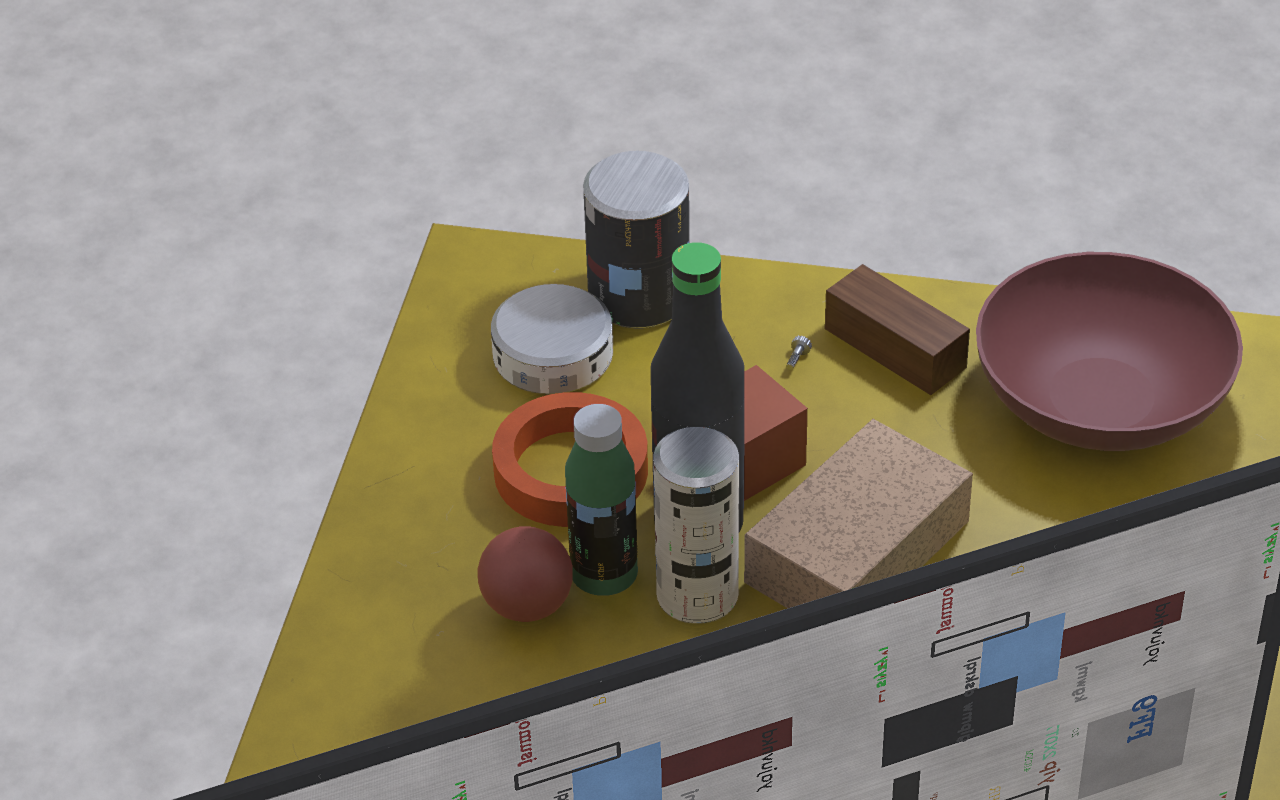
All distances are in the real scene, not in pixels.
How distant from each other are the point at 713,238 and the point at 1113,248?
0.478 m

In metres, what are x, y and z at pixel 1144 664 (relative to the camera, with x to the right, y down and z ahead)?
(0.236, 0.124, 1.342)

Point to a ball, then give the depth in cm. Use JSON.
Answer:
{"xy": [525, 574], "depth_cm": 181.7}

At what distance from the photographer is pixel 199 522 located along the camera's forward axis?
313.5 centimetres

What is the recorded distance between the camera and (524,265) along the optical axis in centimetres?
211.1

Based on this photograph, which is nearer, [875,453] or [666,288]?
[875,453]

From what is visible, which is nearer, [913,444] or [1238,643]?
[1238,643]

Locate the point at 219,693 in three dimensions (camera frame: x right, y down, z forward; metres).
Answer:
(-0.433, 0.302, 2.958)

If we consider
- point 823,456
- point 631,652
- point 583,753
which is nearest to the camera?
point 583,753

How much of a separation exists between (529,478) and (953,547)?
11.23 inches

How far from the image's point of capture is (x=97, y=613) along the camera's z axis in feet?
9.979

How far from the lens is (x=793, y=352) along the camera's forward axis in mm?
2024

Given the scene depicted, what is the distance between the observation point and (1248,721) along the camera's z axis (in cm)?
140.9

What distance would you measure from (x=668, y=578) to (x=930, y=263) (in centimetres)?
164.3

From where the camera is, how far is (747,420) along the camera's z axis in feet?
6.272

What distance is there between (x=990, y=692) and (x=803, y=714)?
0.097m

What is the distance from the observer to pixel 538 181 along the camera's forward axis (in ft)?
11.618

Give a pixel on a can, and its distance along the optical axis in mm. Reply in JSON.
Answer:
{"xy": [696, 524], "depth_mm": 1785}

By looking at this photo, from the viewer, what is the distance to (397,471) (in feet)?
6.432
